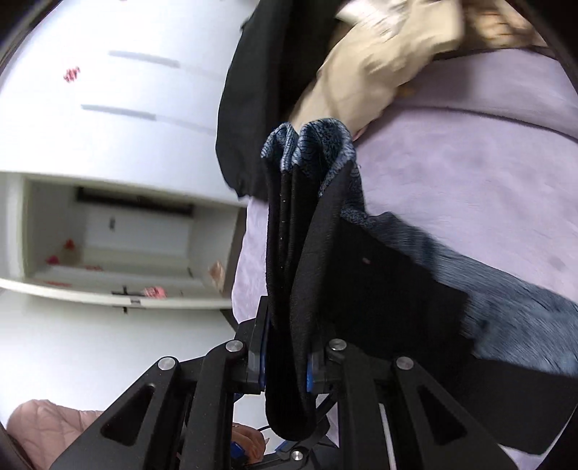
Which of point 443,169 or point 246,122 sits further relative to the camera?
point 246,122

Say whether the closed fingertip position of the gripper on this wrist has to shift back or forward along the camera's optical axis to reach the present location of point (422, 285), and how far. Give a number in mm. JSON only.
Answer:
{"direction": "forward", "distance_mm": 84}

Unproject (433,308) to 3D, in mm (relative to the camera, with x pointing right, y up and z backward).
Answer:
(160, -69, -196)

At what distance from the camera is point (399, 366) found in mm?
66

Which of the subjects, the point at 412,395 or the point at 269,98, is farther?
the point at 269,98

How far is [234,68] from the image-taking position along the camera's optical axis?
25.6 centimetres

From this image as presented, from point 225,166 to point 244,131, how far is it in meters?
0.123

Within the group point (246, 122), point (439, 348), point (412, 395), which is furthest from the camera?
point (246, 122)

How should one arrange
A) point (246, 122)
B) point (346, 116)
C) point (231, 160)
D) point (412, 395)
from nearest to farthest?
1. point (412, 395)
2. point (346, 116)
3. point (246, 122)
4. point (231, 160)

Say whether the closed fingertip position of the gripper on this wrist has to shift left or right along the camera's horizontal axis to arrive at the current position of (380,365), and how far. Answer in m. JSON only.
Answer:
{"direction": "right", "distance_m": 0.035}

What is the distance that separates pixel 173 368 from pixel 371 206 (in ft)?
1.007

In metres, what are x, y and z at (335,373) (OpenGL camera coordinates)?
(0.018, -0.045, -0.068)

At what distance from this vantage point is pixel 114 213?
2275 mm

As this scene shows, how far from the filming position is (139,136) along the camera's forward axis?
35.38 inches

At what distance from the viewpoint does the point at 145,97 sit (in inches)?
32.81

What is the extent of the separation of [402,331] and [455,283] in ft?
0.272

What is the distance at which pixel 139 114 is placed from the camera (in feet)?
2.799

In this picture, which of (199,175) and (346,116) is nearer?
(346,116)

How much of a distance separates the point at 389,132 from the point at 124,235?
10.303ft

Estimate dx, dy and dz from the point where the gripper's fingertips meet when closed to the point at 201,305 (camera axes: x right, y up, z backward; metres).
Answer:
(-0.443, -0.283, -0.970)

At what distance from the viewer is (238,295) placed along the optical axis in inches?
22.25

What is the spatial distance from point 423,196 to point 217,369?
0.928ft

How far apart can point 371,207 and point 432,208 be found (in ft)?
0.309

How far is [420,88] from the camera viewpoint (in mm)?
214

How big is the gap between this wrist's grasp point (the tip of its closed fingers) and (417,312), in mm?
173

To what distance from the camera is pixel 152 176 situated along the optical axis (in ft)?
3.321

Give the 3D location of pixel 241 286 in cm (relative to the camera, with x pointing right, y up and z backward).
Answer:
(-11.2, -10.5, -56.0)
